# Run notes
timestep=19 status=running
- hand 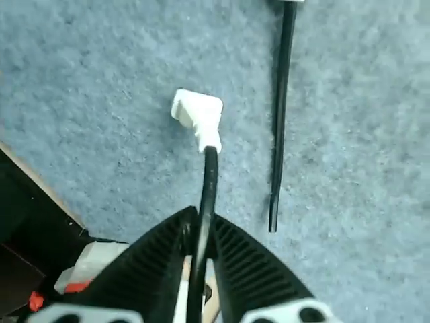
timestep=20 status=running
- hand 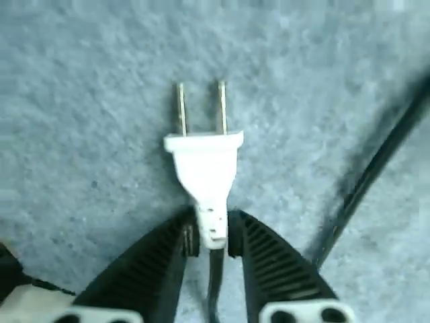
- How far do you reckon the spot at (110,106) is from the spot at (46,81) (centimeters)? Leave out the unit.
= 2.1
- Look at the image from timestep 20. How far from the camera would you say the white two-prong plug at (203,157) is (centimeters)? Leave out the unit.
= 9.5
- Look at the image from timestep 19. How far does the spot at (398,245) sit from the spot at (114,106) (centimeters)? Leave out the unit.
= 19.7
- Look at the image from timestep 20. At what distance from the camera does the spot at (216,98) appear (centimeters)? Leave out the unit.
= 9.5
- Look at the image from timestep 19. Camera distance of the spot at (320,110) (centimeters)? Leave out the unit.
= 15.7
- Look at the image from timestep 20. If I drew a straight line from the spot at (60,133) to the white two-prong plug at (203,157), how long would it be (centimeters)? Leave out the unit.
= 5.1
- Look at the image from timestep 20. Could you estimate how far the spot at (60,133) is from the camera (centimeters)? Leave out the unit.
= 10.4
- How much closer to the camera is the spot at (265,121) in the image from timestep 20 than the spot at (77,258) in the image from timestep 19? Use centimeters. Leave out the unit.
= 11.7
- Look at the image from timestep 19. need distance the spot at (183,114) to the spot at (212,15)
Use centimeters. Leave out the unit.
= 4.7
